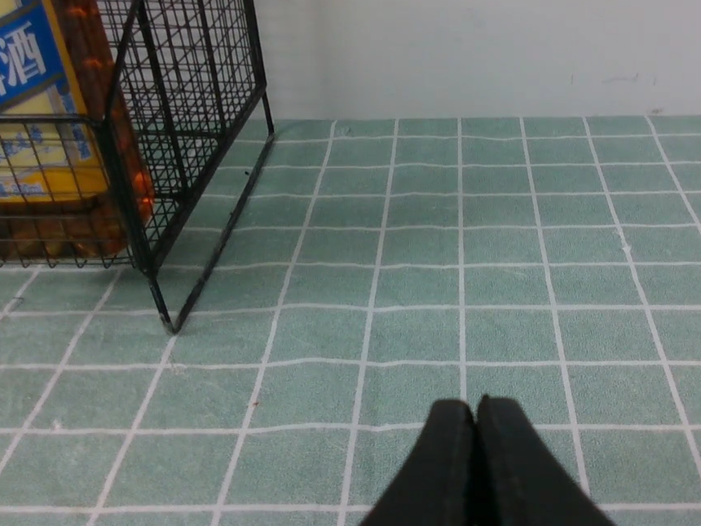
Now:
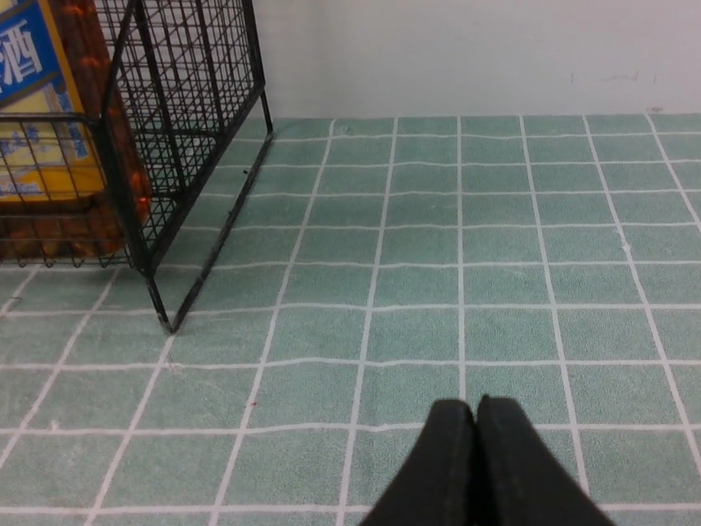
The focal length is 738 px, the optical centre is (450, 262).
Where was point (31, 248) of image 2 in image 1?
[34, 248]
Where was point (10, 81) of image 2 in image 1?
[14, 82]
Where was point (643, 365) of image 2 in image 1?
[643, 366]
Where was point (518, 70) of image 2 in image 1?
[519, 72]
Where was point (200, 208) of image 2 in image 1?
[201, 209]
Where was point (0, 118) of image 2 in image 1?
[4, 119]
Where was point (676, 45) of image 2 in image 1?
[676, 47]
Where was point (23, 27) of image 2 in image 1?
[27, 29]
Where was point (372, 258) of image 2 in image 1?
[373, 259]
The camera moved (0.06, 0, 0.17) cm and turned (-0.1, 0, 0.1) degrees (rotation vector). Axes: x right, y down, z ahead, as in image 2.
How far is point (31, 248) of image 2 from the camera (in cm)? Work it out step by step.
In image 1: (34, 248)
Lens distortion: small
Corrected for the turn = (34, 248) rotated by (0.1, 0, -0.1) degrees = (34, 247)
Parallax in x = 34 - 31 = 3 px, too small to triangulate
Estimated depth ≈ 36.3 cm
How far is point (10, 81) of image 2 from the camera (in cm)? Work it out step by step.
In image 1: (14, 82)
Lens distortion: small
Corrected for the turn = (14, 82) rotated by (0.1, 0, -0.1) degrees = (13, 81)
Parallax in x = 13 - 10 = 3 px, too small to triangulate
Estimated depth ≈ 29.8 cm
